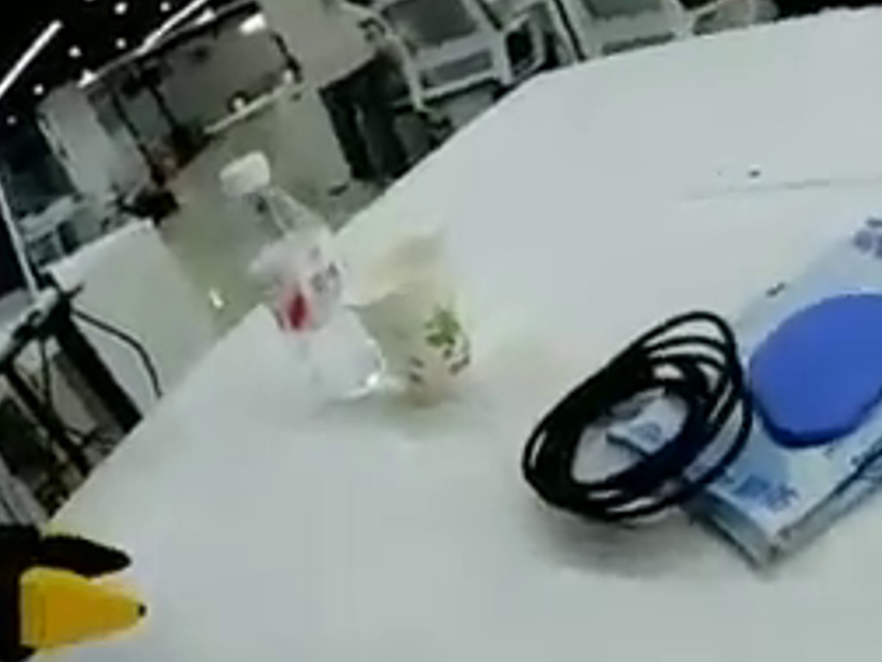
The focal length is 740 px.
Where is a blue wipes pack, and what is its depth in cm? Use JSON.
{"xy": [862, 348], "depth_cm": 31.1}
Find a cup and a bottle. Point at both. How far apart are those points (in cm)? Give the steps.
Cup: at (404, 292), depth: about 40.2 cm
Bottle: at (295, 250), depth: about 43.7 cm
Offset across the image: about 8.0 cm
Depth offset = 43.7 - 40.2 = 3.5 cm
Straight-line distance = sqrt(offset across the image^2 + depth offset^2) = sqrt(8.0^2 + 3.5^2) = 8.7 cm
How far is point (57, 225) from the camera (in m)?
4.669
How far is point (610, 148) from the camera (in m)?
0.702
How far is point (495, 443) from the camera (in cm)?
39.1
